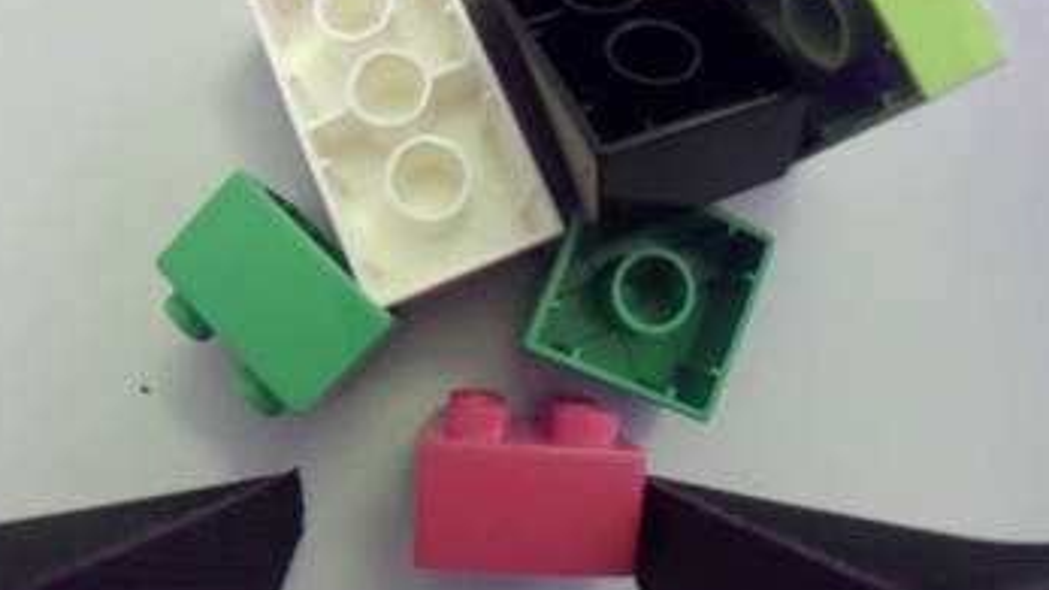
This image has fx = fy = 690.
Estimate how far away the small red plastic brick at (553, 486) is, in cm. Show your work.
True size ≈ 3.2 cm
Opposite edges: (414, 476), (643, 493)
Apparent size = √((643 − 414)² + (493 − 476)²) = 230 px
Depth = focal length × true size / apparent size = 690 × 3.2 / 230 = 9.6 cm
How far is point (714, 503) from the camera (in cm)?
8.5
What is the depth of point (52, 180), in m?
0.124
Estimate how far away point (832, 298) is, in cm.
12.2
